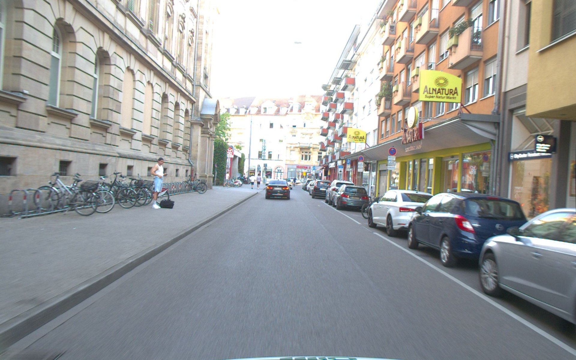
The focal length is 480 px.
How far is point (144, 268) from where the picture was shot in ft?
26.0

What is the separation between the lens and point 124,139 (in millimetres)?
22395

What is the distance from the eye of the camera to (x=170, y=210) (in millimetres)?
17452

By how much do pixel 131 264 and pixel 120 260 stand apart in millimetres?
178

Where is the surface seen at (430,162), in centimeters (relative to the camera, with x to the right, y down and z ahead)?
(773, -79, 2717)

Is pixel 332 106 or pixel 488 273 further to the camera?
pixel 332 106

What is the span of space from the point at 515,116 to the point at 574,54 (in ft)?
18.6

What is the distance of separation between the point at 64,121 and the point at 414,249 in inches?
469

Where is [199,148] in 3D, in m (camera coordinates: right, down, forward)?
(-7.31, -2.19, 38.18)

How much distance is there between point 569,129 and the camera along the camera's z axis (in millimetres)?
14107

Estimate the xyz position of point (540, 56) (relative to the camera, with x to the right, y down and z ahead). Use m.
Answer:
(6.94, -3.20, 13.55)

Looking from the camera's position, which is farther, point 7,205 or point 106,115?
point 106,115

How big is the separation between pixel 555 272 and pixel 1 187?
12.1m

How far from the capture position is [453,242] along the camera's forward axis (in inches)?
373

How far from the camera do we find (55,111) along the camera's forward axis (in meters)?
15.1

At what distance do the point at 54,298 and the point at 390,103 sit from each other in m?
34.4

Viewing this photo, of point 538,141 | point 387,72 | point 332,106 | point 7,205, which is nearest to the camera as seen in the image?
point 7,205

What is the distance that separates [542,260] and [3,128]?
12.6m

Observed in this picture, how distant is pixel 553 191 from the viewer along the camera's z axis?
47.0 feet

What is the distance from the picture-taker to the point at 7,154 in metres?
12.4

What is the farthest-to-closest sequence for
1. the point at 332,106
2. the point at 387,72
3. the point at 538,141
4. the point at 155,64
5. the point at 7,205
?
1. the point at 332,106
2. the point at 387,72
3. the point at 155,64
4. the point at 538,141
5. the point at 7,205

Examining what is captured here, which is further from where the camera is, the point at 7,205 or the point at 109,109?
the point at 109,109

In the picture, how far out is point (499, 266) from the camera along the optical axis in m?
7.23
